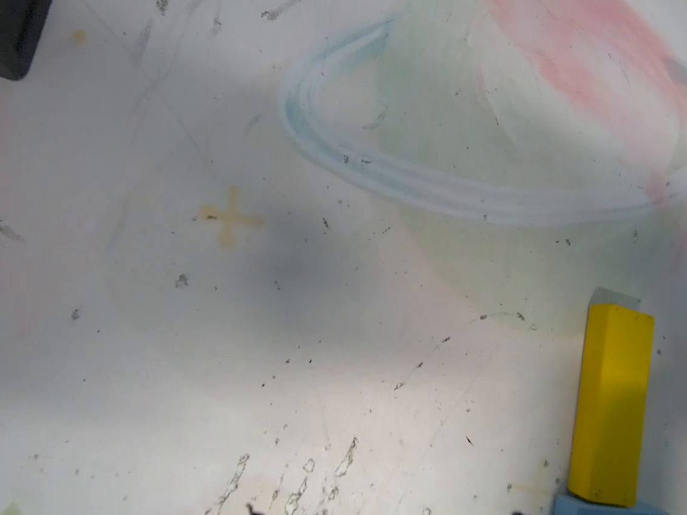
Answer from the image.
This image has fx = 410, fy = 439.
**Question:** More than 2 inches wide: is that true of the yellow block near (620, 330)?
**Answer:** nope

